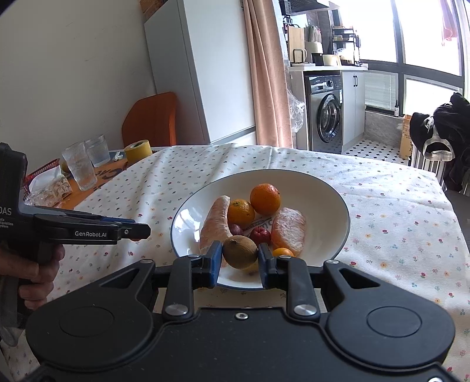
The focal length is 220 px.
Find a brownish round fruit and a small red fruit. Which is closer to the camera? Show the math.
Brownish round fruit: pixel (238, 249), depth ≈ 12.5 cm
Small red fruit: pixel (260, 235), depth ≈ 23.9 cm
Depths: 12.5 < 23.9
Closer: brownish round fruit
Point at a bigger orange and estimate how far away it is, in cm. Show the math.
Pixel: (265, 197)
Edges: (265, 183), (265, 215)
Apparent span = 215 − 183 = 32 px
Real span ≈ 4.1 cm
Depth = focal length × real span / apparent span = 220 × 4.1 / 32 = 28.2 cm
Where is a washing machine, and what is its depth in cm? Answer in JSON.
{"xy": [323, 89], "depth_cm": 154.8}
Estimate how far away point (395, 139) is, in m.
2.080
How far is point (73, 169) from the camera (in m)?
0.455
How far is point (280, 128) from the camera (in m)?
1.297
